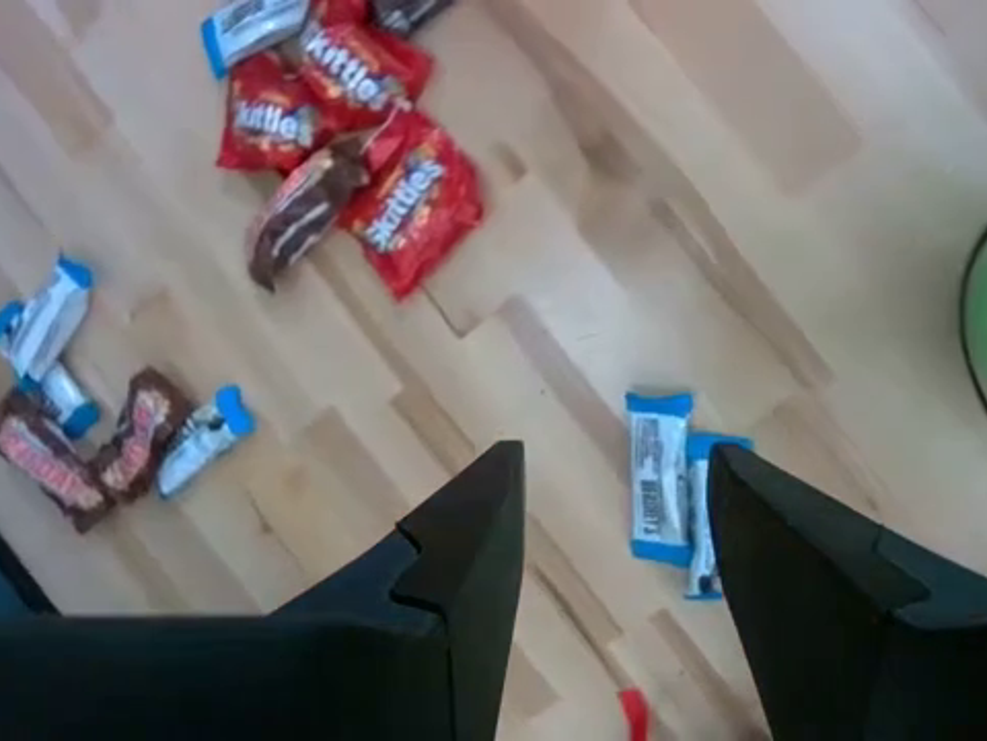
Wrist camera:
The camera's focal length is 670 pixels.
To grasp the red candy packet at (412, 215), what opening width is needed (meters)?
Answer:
~0.072 m.
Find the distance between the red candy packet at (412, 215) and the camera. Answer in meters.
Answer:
~0.354 m.
